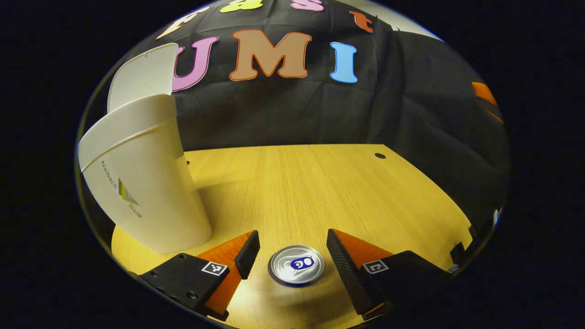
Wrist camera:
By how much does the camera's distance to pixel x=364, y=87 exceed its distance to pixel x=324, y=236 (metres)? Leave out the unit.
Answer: 0.310
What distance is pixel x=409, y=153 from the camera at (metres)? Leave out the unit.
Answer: 0.659
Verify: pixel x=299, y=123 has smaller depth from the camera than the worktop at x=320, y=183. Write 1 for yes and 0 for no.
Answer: 0
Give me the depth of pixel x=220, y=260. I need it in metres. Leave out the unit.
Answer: 0.076
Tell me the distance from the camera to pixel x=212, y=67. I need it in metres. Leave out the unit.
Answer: 0.375
